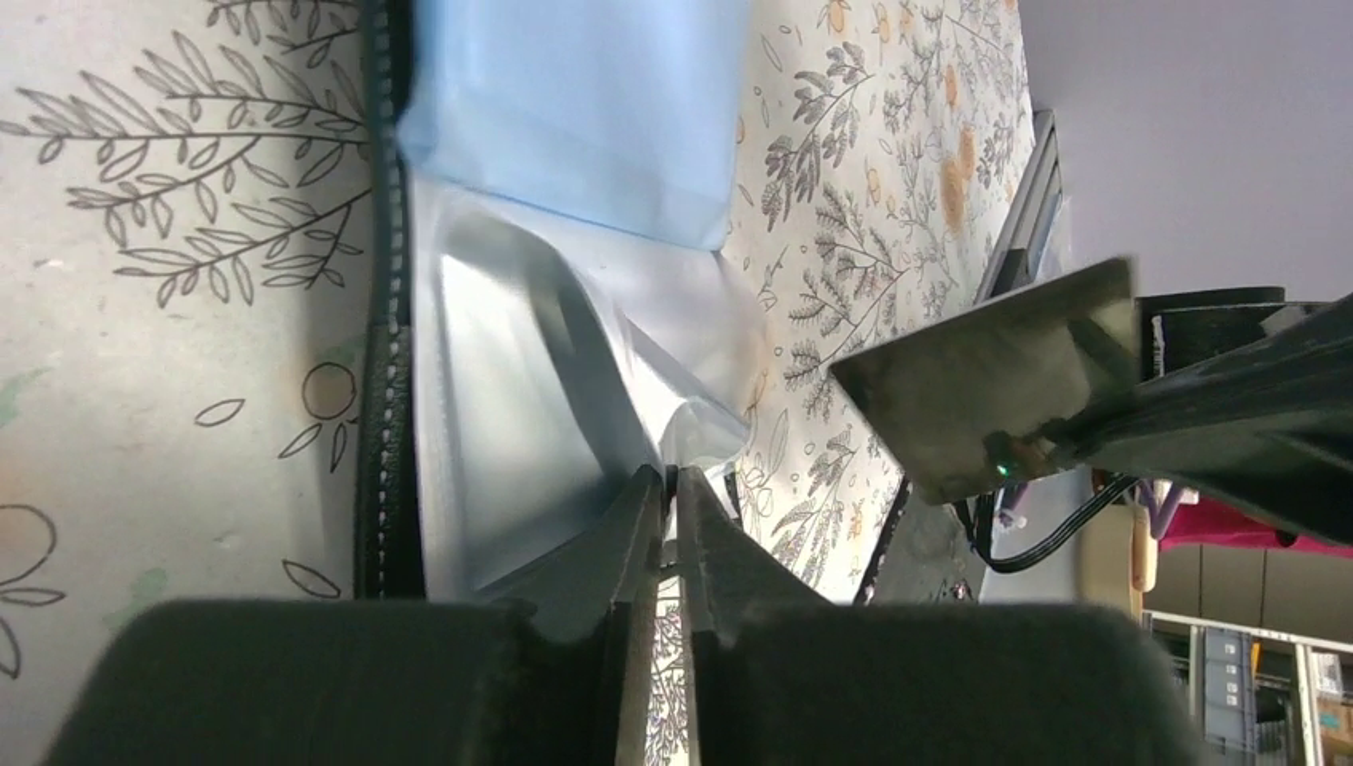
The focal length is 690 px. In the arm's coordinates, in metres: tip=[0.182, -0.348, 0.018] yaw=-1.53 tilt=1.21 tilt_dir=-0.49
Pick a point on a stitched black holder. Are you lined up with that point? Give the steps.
Stitched black holder: pixel (386, 554)
Spot straight below the gripper: (634, 474)
Offset right in the picture ≈ -0.061 m
Offset up in the picture ≈ -0.010 m
Picture right, in the arm's axes = (cos(yaw), sin(yaw)) = (cos(-1.53), sin(-1.53)) = (0.041, -0.999)
Picture up, in the arm's axes = (-sin(yaw), cos(yaw)) = (0.999, 0.041)
Move = offset right × picture right + offset up × picture up = -0.061 × (0.041, -0.999) + (-0.010) × (0.999, 0.041) = (-0.012, 0.061) m
New position = tip + move = (0.182, -0.348) + (-0.012, 0.061) = (0.170, -0.287) m
Length of the move = √((-0.012)² + 0.061²) = 0.062 m
Lined up (within 0.02 m)? 0.062 ≥ 0.02, so no
